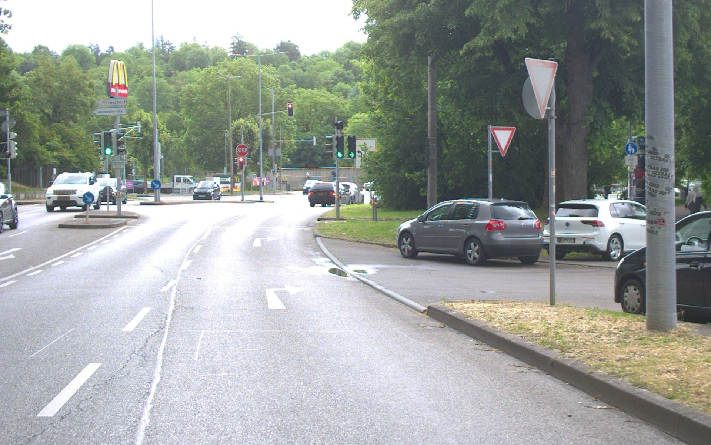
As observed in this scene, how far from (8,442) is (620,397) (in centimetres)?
447

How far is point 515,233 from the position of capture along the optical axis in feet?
91.4

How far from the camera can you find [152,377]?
1122 centimetres

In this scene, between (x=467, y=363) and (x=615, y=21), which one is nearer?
(x=467, y=363)

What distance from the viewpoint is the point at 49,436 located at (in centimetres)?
845

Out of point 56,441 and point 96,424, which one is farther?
point 96,424

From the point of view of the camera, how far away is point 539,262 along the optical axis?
28980 mm

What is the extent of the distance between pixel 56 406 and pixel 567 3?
2727 centimetres

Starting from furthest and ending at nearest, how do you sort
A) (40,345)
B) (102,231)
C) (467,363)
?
(102,231), (40,345), (467,363)

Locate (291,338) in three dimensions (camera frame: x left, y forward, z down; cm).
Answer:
(70, 1451, 137)

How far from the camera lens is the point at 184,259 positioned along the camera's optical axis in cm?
2925

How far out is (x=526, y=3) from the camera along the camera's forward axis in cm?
3348

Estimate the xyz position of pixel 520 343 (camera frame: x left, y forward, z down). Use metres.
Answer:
(-1.71, 12.96, 1.27)

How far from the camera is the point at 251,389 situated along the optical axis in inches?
421

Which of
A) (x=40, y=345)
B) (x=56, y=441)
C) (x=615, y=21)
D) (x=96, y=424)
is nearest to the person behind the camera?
(x=56, y=441)

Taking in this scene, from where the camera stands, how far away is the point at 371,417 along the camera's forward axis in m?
9.36

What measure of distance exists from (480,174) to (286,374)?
47104mm

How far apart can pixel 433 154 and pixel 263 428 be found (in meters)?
48.9

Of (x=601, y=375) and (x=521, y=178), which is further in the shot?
(x=521, y=178)

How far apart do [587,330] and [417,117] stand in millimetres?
45759

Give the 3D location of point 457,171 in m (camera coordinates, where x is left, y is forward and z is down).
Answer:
(-4.65, 56.58, -2.07)

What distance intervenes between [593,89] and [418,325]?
71.4ft

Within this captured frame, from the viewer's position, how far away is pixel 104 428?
28.8 feet
